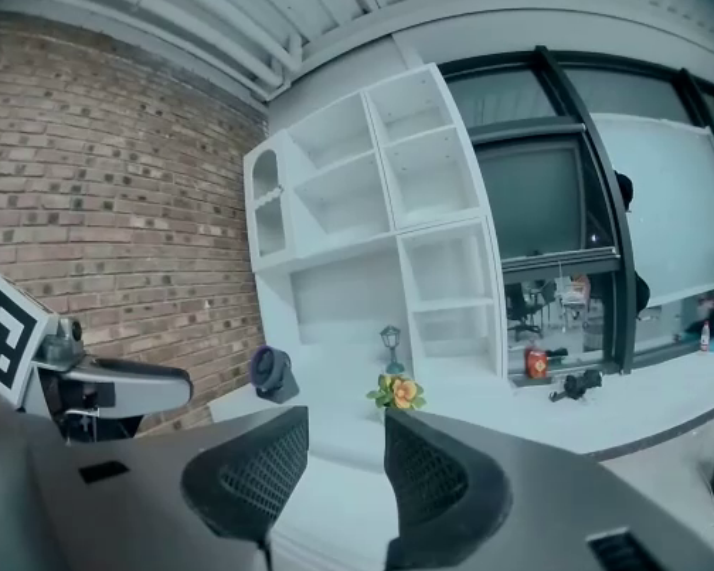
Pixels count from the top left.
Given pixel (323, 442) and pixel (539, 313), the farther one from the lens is pixel (539, 313).
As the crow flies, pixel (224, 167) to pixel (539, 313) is 204 cm.
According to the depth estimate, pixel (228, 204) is 103 cm from the camera.
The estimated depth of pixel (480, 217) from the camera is 59 cm.
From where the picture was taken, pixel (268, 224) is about 98 cm away.
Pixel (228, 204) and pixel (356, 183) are 69 cm apart.
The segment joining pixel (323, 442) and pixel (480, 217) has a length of 75 cm.
